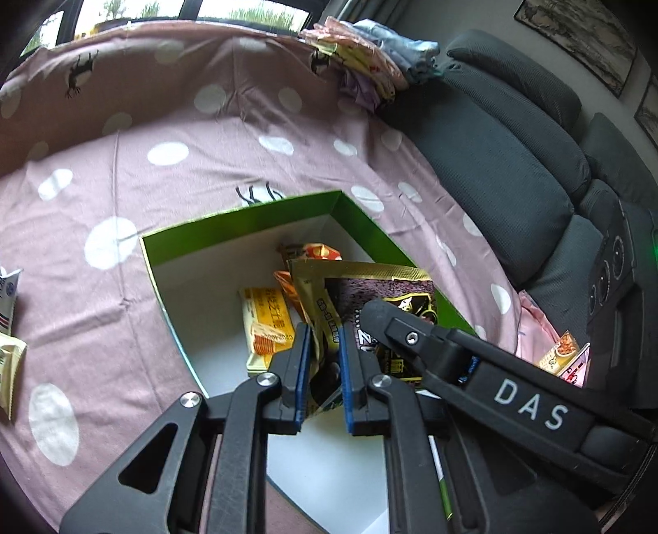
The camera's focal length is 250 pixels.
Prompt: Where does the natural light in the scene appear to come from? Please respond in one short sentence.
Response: The natural light appears to come from the windows at the top left of the image.

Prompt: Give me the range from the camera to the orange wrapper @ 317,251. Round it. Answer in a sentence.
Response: The distance from the camera to the orange wrapper @ 317,251 is 22 centimetres.

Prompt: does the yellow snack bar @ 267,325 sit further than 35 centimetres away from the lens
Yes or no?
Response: no

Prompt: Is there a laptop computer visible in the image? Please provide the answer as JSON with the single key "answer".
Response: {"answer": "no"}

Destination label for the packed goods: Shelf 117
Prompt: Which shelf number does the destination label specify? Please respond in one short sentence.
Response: The destination label specifies shelf 117.

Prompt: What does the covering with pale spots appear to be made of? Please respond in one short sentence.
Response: The covering appears to be made of woven fabric.

